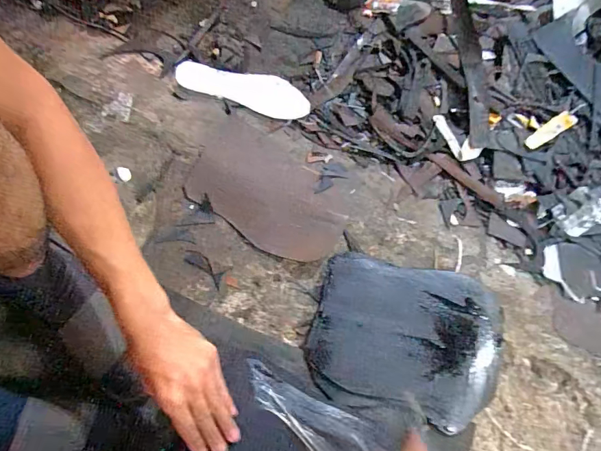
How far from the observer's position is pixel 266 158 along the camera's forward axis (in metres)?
0.680

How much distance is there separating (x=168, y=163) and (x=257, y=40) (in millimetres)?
308

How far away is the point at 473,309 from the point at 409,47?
488 millimetres

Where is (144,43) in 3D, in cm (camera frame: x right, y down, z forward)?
(-27.5, -32.1, 73.3)

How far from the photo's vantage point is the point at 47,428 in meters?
0.496

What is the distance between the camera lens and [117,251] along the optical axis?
0.406 meters

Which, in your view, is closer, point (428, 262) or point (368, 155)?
point (428, 262)

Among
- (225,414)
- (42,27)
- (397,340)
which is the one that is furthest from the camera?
(42,27)

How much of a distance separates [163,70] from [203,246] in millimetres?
327

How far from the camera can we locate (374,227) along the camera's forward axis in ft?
2.188

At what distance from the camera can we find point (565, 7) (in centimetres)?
79.5

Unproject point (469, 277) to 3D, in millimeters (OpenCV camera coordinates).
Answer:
(260, 81, 653)

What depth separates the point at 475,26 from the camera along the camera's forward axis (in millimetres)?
809

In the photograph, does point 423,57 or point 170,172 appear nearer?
point 170,172

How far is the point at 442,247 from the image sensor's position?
67.5cm

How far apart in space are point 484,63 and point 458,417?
2.025ft

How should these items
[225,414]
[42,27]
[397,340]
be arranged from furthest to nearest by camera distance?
[42,27]
[397,340]
[225,414]

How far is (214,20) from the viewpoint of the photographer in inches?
30.23

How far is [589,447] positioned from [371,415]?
324mm

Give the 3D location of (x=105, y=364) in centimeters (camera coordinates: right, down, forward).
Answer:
(-24.2, 17.2, 51.4)

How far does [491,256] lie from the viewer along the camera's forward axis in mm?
686

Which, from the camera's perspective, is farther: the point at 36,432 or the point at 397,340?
the point at 397,340

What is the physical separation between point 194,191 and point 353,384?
363 mm
